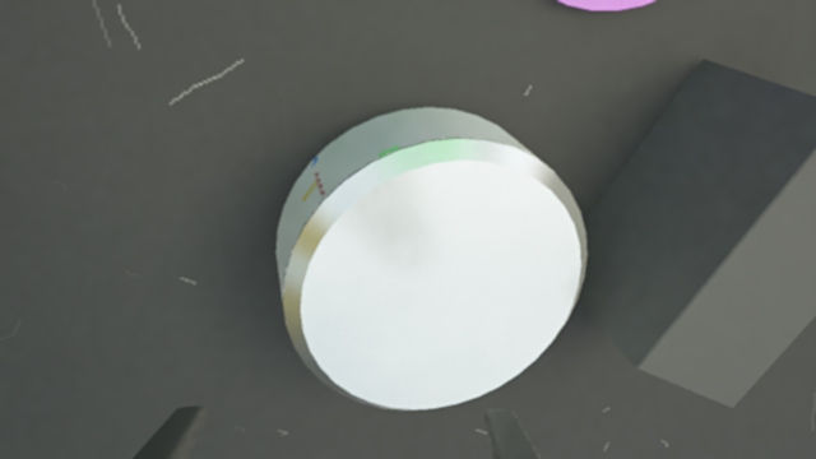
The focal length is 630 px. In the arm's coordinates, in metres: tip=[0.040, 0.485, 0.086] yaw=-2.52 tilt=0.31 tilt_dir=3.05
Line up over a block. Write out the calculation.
Block: pixel (710, 236)
Spot straight below the gripper: (328, 335)
Gap right in the image ≈ 0.100 m
Gap up in the image ≈ 0.023 m
Image right, in the arm's axes = (cos(yaw), sin(yaw)) = (cos(-2.52), sin(-2.52)) = (-0.813, -0.582)
Image up, in the arm's axes = (-sin(yaw), cos(yaw)) = (0.582, -0.813)
Move = gap right × image right + gap up × image up = 0.100 × (-0.813, -0.582) + 0.023 × (0.582, -0.813) = (-0.068, -0.077) m
Target = tip + move = (0.040, 0.485) + (-0.068, -0.077) = (-0.028, 0.408) m
Length of the move = √((-0.068)² + (-0.077)²) = 0.103 m
Already lined up (within 0.02 m)? 0.103 ≥ 0.02, so no
